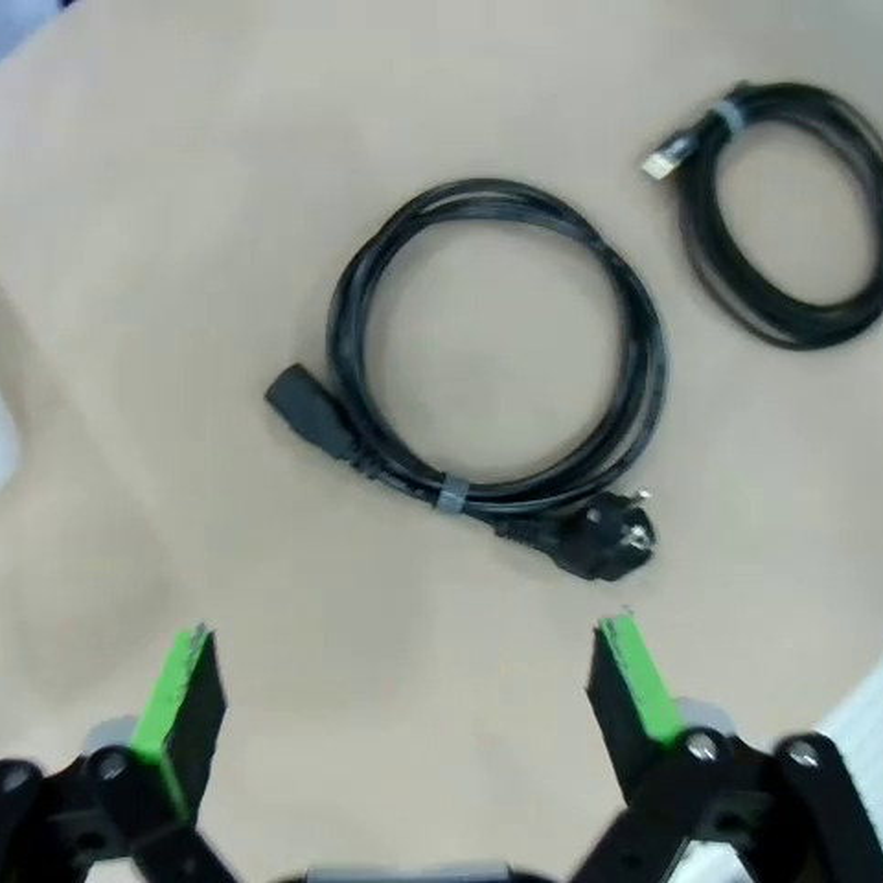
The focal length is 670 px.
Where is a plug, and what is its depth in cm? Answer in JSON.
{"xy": [600, 541], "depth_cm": 26.9}
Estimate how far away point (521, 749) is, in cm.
30.4
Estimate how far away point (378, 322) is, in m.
0.302
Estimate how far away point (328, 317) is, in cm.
30.1
